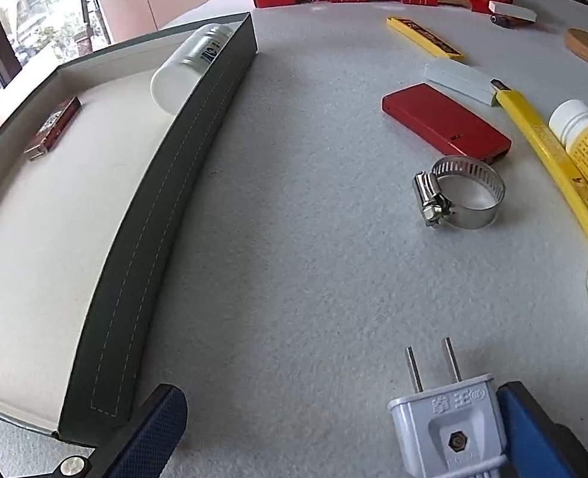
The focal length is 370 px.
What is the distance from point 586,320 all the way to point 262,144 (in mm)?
175

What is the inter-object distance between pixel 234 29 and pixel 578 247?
266 mm

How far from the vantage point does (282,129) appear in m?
0.20

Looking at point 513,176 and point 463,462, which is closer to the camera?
point 463,462

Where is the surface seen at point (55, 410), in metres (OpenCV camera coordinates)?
(-0.101, 0.065, 0.115)

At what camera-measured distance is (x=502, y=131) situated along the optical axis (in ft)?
0.58

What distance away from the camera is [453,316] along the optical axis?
0.389 feet

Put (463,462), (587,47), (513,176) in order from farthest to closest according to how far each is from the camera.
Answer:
(587,47) > (513,176) > (463,462)

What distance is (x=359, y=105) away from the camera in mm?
202

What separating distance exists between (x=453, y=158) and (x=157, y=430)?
6.20 inches

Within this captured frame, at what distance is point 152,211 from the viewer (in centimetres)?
13.7

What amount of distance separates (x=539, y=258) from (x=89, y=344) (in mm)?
169

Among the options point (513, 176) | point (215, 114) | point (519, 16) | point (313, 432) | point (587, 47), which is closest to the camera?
point (313, 432)

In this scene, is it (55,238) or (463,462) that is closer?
(463,462)

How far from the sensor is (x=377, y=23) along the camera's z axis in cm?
28.8

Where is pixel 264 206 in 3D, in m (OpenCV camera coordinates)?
(-0.013, -0.015, 0.162)

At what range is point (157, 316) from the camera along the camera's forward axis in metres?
0.14

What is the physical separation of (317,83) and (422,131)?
0.09 m

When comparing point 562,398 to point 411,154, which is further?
point 411,154

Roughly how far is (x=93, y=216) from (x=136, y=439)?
133mm

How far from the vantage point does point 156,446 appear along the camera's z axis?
85mm

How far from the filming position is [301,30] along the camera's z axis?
29.2cm

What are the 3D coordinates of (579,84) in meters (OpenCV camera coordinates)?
(0.225, -0.137, 0.211)
